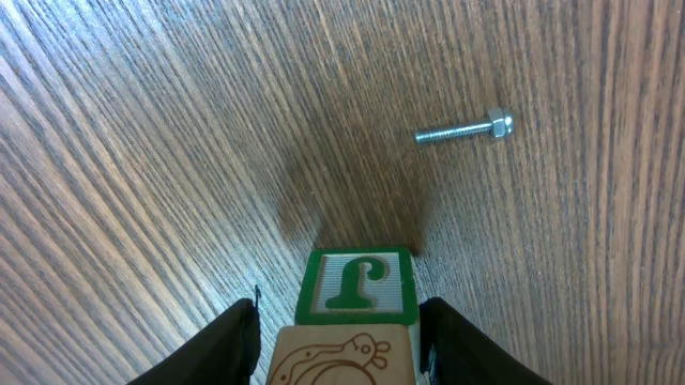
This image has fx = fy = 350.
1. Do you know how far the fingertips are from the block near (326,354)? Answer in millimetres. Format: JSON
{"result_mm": 23}
